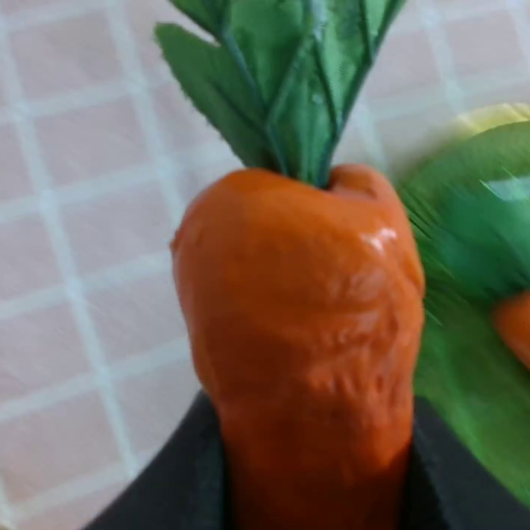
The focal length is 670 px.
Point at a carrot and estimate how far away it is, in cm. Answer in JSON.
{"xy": [300, 297], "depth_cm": 8.0}
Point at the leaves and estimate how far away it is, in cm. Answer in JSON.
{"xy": [294, 83], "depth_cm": 9.1}
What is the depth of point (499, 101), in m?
0.313
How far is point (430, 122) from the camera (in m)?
0.302
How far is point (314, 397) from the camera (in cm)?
8.1
